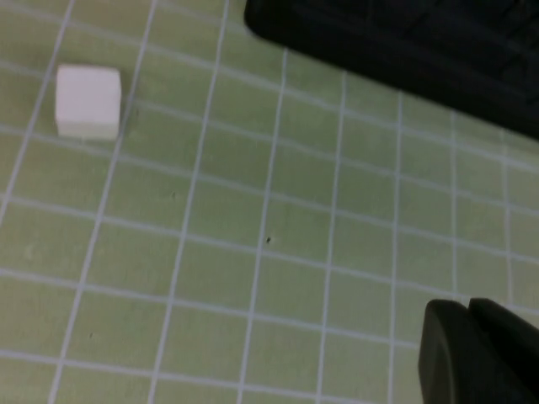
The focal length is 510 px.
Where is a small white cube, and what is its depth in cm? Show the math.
Pixel: (88, 90)
Opposite edges: (86, 138), (90, 66)
Size in the image = sqrt((90 - 86)^2 + (138 - 66)^2) = 72 px
Physical size ≈ 4.1 cm
Depth = focal length * physical size / size in the image = 510 * 4.1 / 72 = 29.0 cm
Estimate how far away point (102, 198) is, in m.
0.295
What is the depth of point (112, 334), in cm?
27.3
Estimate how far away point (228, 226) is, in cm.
31.3
